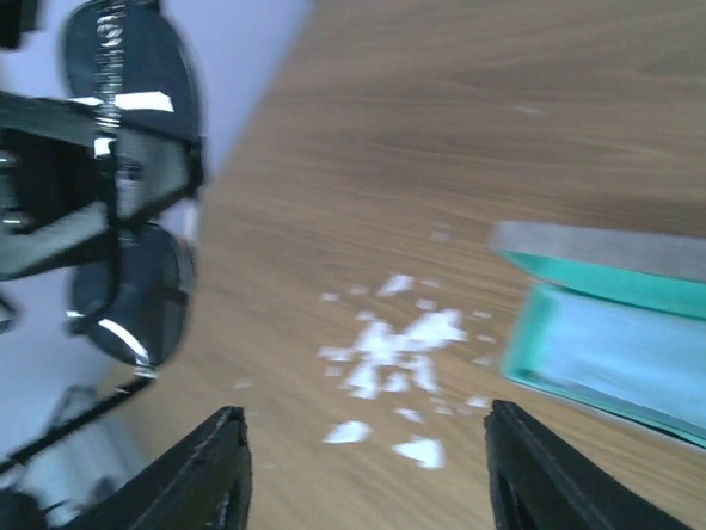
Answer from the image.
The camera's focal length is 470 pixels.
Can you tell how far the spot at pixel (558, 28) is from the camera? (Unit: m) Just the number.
0.385
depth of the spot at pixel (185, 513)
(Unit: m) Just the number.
0.067
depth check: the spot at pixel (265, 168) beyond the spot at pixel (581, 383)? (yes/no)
Yes.
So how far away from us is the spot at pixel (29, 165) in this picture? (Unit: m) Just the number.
0.167
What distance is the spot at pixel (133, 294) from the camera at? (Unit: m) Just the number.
0.173
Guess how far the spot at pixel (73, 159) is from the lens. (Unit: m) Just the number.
0.182
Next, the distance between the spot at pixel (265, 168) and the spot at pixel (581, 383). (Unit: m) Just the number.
0.462
